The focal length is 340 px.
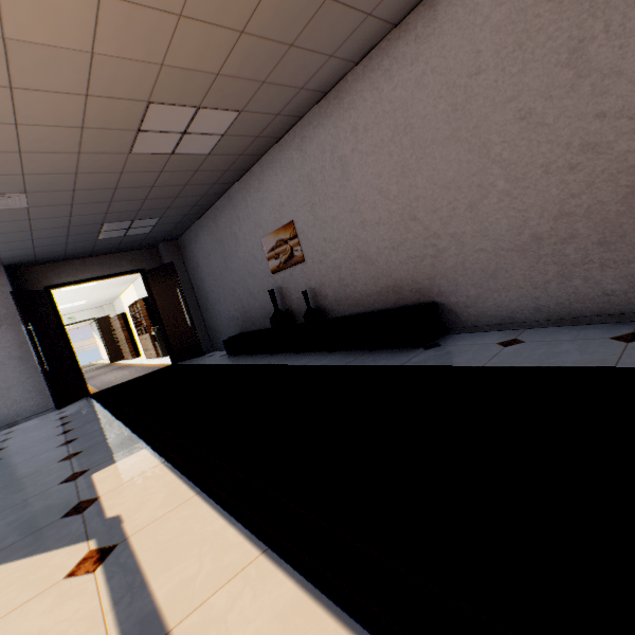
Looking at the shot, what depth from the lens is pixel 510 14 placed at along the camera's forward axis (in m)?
2.56

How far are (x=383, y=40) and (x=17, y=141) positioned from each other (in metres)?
3.61

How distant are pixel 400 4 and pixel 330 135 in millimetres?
1394

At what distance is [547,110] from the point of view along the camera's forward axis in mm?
2561

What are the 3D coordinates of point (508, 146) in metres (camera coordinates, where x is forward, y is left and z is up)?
(2.81, -1.57, 1.40)

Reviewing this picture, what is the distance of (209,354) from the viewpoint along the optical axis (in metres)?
8.64

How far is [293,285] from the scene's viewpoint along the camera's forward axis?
218 inches

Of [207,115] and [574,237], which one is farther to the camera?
[207,115]

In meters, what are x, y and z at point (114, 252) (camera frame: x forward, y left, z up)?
(8.01, 4.81, 1.54)

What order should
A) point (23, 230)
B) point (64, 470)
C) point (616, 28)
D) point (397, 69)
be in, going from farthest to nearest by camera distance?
point (23, 230) → point (397, 69) → point (64, 470) → point (616, 28)

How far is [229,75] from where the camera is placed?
3159 mm

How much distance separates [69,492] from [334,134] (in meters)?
4.31

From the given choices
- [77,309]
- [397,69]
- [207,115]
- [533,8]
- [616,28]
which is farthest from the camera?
[77,309]

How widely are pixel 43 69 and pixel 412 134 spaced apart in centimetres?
307

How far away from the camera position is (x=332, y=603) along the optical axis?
1.02 metres

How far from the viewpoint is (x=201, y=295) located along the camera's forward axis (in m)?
8.51

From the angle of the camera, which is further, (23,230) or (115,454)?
(23,230)

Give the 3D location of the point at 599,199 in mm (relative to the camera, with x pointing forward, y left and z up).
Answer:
(2486, -2049, 857)

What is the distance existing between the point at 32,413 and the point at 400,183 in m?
7.82

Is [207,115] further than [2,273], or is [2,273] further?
[2,273]

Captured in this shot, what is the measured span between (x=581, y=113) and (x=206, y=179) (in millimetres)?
4737

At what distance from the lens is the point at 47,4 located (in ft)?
6.73

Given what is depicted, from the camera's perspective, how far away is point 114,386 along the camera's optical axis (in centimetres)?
764
